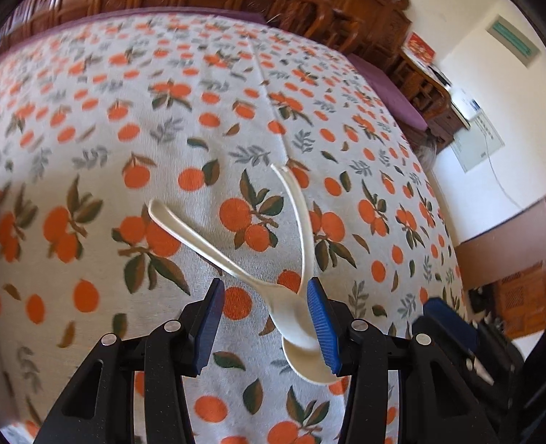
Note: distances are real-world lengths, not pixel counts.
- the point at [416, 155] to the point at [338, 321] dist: 169 cm
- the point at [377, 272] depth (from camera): 19 cm
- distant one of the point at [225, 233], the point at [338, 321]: the point at [225, 233]
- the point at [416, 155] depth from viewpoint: 133 cm
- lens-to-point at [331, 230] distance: 19 cm
